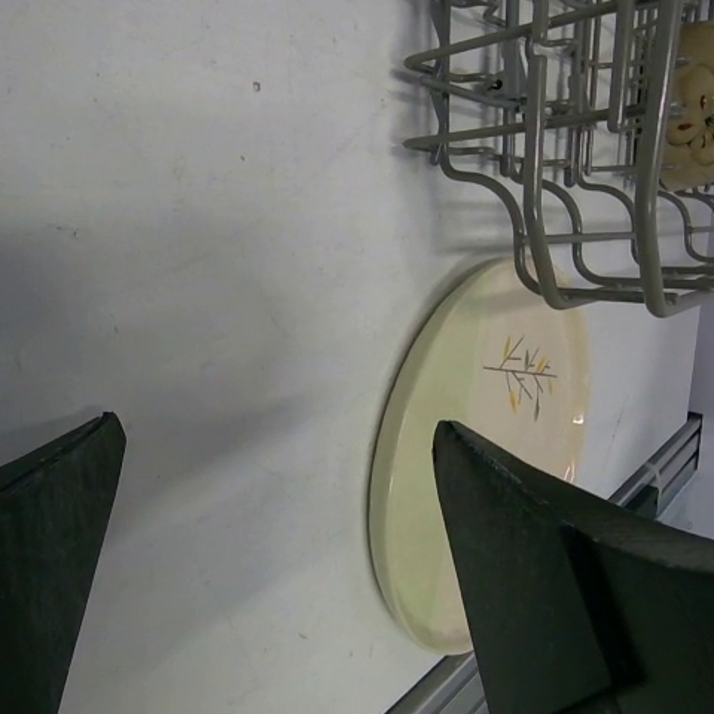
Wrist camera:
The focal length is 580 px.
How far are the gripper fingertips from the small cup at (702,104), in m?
~0.381 metres.
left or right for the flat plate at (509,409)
Right.
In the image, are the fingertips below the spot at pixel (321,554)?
No.
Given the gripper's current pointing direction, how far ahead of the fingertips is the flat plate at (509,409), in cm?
~10.6 centimetres.
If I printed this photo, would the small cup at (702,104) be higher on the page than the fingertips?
Yes.
